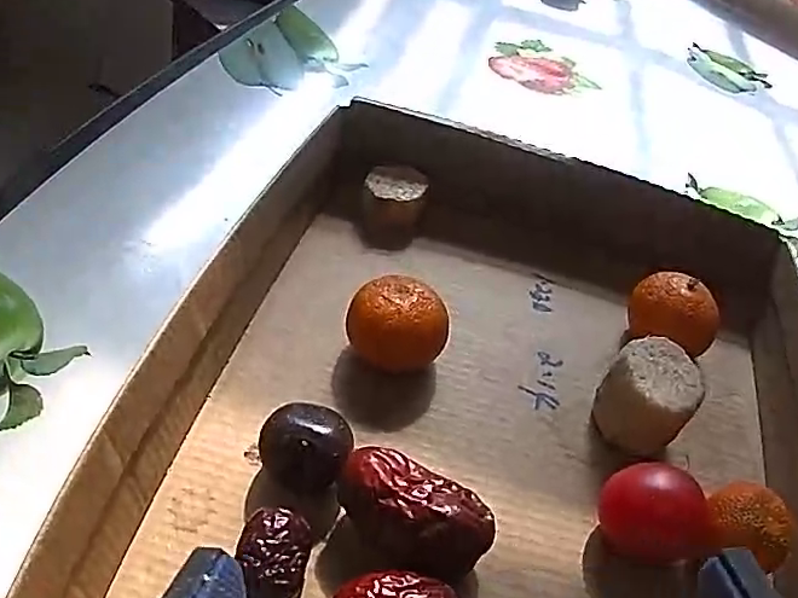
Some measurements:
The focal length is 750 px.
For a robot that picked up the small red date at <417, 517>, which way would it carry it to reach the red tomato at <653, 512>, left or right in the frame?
Right
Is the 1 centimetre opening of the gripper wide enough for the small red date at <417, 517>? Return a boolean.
False
